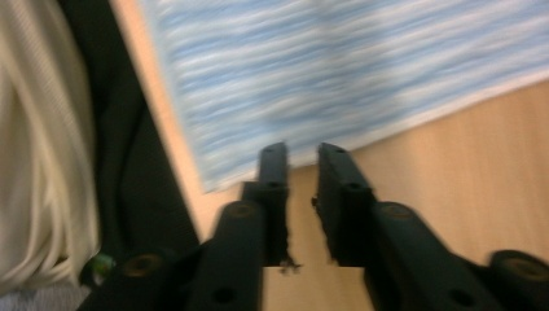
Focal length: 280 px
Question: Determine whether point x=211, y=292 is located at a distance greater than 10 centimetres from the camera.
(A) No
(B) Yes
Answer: A

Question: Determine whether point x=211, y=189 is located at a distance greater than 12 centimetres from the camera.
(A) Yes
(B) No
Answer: A

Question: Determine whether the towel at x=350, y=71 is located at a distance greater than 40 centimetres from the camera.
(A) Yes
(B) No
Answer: B

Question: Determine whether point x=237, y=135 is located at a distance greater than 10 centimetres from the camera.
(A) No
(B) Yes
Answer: B

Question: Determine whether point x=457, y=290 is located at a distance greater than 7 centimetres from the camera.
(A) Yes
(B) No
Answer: B

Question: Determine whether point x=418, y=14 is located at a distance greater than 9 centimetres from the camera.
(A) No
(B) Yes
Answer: B

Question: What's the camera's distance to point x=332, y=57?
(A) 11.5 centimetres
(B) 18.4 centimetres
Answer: B

